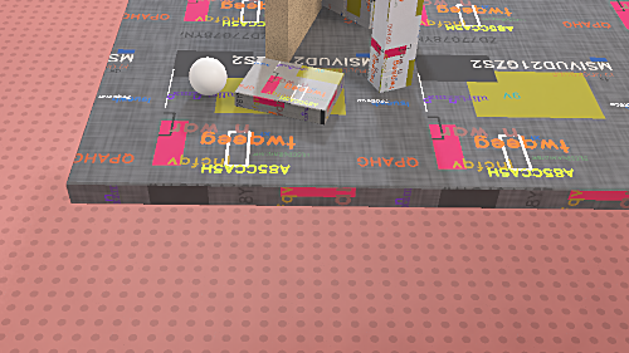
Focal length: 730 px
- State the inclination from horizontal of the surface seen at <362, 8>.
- 90 deg
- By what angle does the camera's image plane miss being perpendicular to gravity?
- 49 deg
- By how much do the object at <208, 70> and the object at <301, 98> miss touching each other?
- 17 mm
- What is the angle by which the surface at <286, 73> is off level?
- 0 deg
